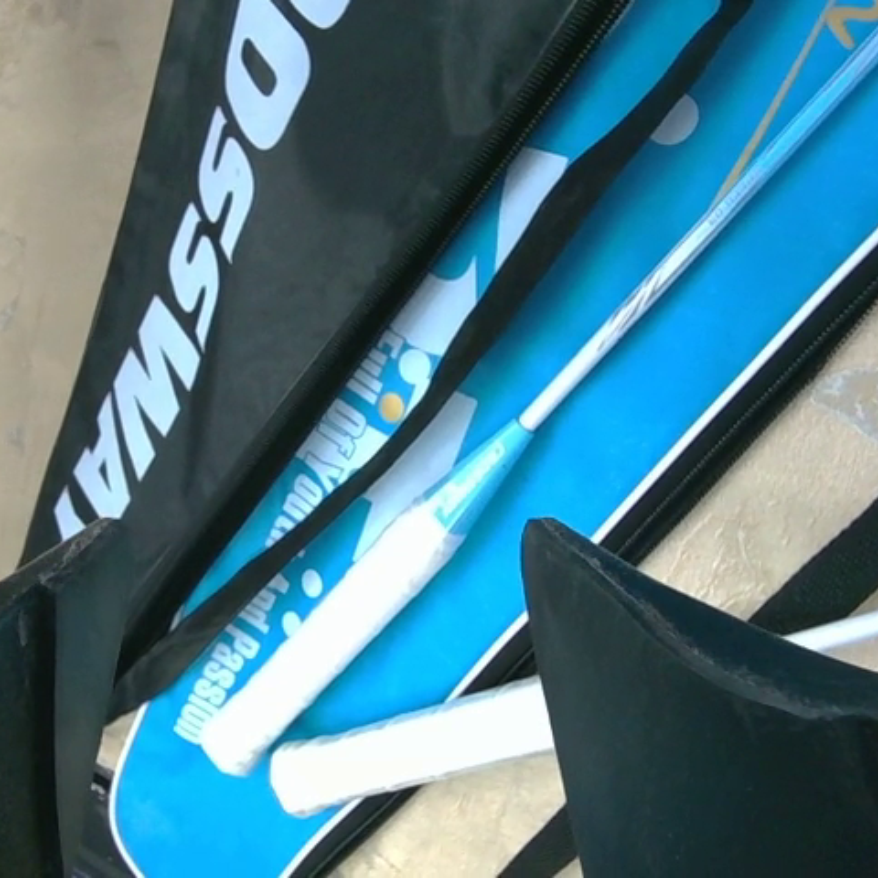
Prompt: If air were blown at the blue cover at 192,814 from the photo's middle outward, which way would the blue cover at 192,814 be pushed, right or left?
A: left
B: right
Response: A

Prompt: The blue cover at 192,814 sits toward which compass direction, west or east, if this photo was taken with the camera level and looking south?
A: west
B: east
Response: B

